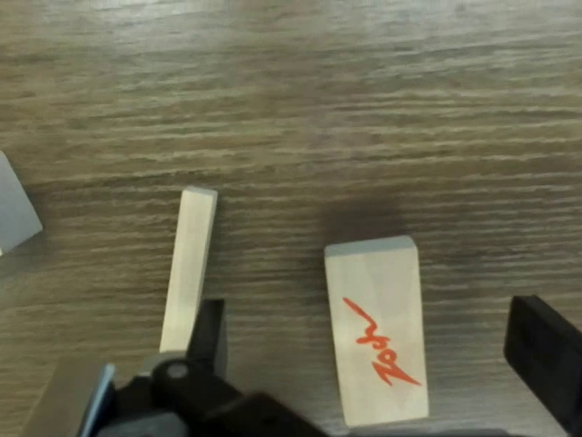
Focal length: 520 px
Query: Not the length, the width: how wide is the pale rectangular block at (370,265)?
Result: 3 cm
